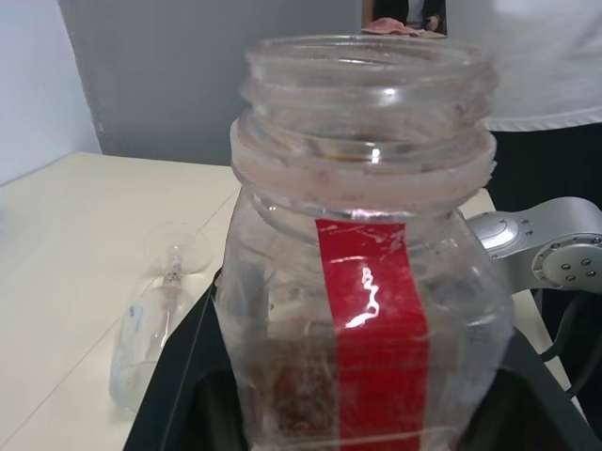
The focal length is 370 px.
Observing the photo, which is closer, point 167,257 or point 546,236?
point 546,236

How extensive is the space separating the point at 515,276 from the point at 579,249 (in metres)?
0.04

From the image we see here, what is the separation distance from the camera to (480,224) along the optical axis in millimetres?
282

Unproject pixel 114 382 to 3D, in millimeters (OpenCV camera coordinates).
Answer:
(-132, 109, 259)

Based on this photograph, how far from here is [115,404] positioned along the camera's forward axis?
28.0cm

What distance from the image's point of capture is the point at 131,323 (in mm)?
298

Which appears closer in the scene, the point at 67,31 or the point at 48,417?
the point at 48,417

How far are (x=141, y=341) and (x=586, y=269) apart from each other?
1.054 feet

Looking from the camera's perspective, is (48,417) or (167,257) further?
(167,257)

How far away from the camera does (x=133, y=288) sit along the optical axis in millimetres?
387

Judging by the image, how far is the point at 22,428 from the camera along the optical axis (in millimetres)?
263

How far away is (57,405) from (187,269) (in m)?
0.17

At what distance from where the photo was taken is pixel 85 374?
302 millimetres

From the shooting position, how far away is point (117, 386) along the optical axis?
25.8cm

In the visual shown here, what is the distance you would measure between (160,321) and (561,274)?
0.996 ft

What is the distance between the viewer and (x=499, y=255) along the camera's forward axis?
25.8 centimetres

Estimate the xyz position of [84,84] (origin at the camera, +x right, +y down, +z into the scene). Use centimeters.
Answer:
(-45.4, -30.3, 76.9)
